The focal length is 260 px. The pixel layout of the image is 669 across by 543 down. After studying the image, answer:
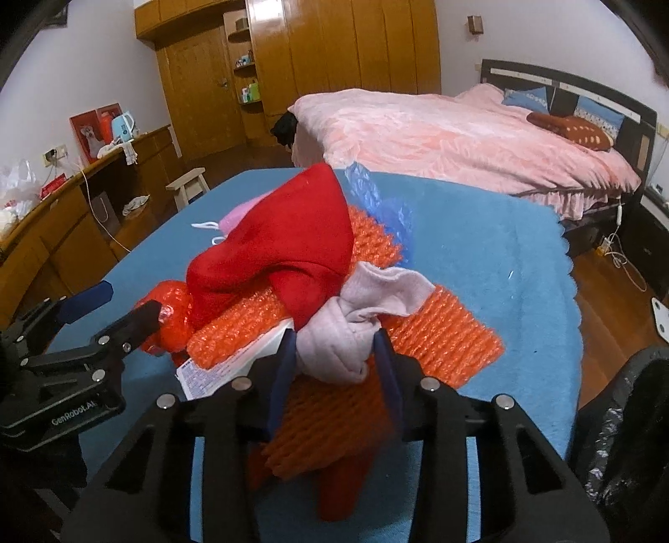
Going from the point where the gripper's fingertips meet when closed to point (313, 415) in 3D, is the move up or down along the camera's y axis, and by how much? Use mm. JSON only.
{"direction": "down", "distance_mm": 32}

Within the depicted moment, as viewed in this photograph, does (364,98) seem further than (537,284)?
Yes

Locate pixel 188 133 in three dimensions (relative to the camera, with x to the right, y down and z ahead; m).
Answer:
(-1.999, -1.921, 2.684)

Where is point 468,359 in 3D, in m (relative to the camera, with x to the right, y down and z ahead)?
(0.062, 0.040, 0.104)

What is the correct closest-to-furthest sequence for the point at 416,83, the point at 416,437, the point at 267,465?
the point at 416,437
the point at 267,465
the point at 416,83

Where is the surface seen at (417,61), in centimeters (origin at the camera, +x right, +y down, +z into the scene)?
(102.9, -266.4, 225.4)

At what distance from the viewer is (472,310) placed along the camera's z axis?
0.596ft

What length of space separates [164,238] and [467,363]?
0.41 metres

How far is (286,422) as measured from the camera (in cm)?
11.1

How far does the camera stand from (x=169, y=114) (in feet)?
7.95

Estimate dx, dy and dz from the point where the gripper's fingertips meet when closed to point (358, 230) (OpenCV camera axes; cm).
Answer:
(1.3, -6.5, 3.4)

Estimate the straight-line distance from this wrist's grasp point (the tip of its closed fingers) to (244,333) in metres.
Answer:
0.05

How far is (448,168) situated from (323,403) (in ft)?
1.82

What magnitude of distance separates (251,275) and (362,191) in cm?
10.6

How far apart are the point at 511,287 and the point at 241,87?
10.872ft

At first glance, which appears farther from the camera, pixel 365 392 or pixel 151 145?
pixel 151 145

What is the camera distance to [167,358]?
0.17 m

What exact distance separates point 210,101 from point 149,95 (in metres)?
0.89

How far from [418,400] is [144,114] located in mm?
3666

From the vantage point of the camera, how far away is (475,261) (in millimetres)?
222

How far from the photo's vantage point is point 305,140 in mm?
1039

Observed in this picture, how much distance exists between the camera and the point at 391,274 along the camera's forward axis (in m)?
0.12

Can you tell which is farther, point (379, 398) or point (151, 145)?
point (151, 145)

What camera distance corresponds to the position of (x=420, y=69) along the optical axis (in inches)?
92.03

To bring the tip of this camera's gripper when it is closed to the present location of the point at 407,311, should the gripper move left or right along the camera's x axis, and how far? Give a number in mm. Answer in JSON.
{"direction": "right", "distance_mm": 35}

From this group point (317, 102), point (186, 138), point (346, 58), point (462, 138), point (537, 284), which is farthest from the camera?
point (186, 138)

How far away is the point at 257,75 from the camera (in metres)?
2.09
